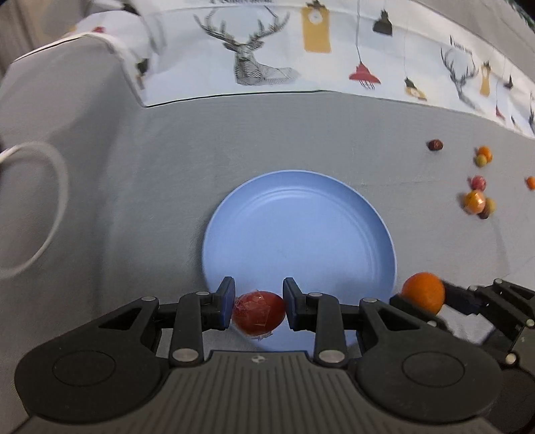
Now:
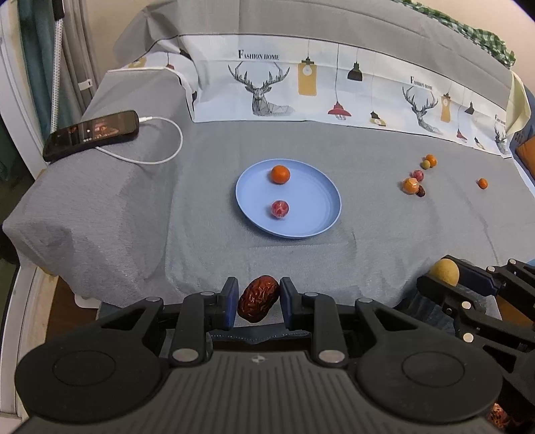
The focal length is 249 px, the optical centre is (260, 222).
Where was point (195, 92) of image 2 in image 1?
[144, 61]
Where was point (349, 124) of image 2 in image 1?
[380, 96]
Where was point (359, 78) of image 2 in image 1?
[389, 32]
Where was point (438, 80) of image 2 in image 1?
[478, 44]
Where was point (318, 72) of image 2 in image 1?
[332, 21]
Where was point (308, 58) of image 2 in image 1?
[316, 2]
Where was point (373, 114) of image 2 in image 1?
[407, 81]
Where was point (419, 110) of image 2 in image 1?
[458, 80]
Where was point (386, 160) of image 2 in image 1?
[438, 156]
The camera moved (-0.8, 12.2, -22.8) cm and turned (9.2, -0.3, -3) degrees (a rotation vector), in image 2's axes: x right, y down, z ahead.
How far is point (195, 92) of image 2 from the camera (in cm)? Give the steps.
Same point in image 1: (144, 61)
Lens distortion: too large to triangulate
Depth by eye ≈ 61.5 cm
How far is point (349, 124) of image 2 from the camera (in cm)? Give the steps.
Same point in image 1: (380, 96)
Lens distortion: too large to triangulate
Depth by eye ≈ 68.9 cm
